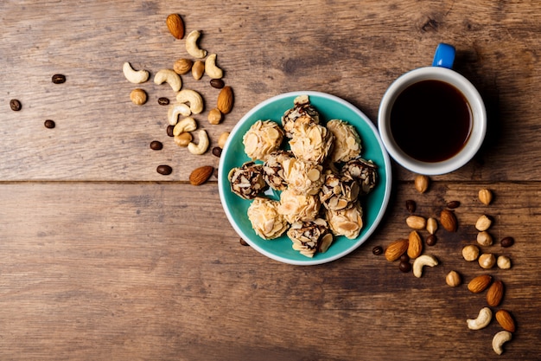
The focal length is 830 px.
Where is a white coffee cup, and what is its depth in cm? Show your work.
Position in the image: (410, 128)
Endpoints: (421, 173), (443, 43)
Size in pixels = √((443 - 421)² + (173 - 43)²) = 132 px
True size ≈ 10.8 cm
Distance from the camera = focal length × true size / size in pixels = 830 × 10.8 / 132 = 67.9 cm
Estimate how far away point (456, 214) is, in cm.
73.2
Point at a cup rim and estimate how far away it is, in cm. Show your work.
Position in the image: (473, 136)
Endpoints: (393, 81), (472, 157)
Size in pixels = √((472 - 393)² + (157 - 81)²) = 110 px
True size ≈ 8.9 cm
Distance from the camera = focal length × true size / size in pixels = 830 × 8.9 / 110 = 67.2 cm
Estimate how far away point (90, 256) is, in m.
0.760
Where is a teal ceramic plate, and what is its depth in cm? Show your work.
Position in the image: (240, 157)
Endpoints: (226, 215), (380, 140)
Size in pixels = √((380 - 226)² + (215 - 140)²) = 171 px
True size ≈ 14.6 cm
Distance from the camera = focal length × true size / size in pixels = 830 × 14.6 / 171 = 70.9 cm
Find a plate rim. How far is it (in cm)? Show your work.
Position in the image: (385, 193)
Endpoints: (294, 91), (325, 262)
Size in pixels = √((325 - 294)² + (262 - 91)²) = 174 px
True size ≈ 14.8 cm
Distance from the camera = focal length × true size / size in pixels = 830 × 14.8 / 174 = 70.6 cm
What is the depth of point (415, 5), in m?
0.725
